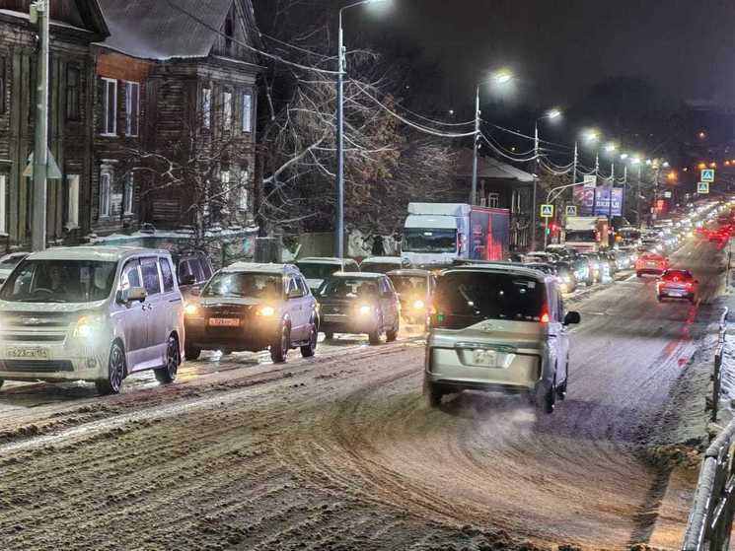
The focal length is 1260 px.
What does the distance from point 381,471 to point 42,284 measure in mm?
7280

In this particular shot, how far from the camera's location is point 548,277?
17188 millimetres

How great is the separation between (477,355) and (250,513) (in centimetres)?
749

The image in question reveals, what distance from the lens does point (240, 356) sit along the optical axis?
23.7 m

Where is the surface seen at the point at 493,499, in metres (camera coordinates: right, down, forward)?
(1.06, 1.87, 10.56)

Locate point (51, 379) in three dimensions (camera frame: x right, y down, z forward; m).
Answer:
(-3.93, 1.30, 15.72)

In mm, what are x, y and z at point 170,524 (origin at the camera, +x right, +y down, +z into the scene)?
(-1364, 1725, 8726)

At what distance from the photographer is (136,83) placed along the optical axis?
1966 inches

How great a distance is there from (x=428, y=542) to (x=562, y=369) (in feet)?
31.6

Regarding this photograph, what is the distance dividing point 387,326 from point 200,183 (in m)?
12.8

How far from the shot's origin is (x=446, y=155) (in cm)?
7325

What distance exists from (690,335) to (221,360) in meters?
17.2

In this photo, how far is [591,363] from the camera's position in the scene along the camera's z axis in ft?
81.8

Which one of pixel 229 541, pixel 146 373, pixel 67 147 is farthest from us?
pixel 67 147

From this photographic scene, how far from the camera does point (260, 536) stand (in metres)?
8.54

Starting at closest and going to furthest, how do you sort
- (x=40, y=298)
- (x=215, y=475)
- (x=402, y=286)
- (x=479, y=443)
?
(x=215, y=475) → (x=479, y=443) → (x=40, y=298) → (x=402, y=286)

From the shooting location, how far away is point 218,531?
859 cm

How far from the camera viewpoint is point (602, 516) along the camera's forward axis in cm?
1035

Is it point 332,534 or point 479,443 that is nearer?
point 332,534

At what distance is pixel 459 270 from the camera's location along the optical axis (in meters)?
16.8

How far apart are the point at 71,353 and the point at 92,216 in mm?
30909

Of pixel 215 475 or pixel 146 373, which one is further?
pixel 146 373

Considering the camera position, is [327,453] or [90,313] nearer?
[327,453]
